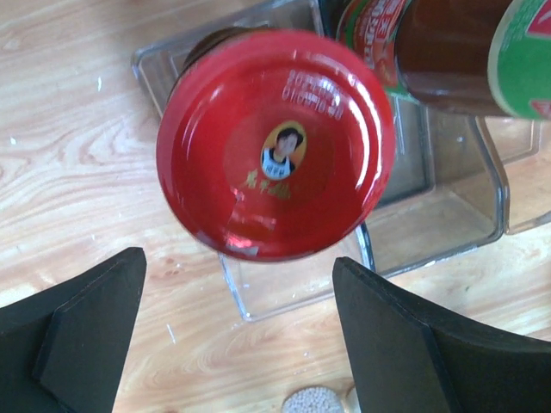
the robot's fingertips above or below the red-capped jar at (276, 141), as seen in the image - below
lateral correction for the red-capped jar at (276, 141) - right
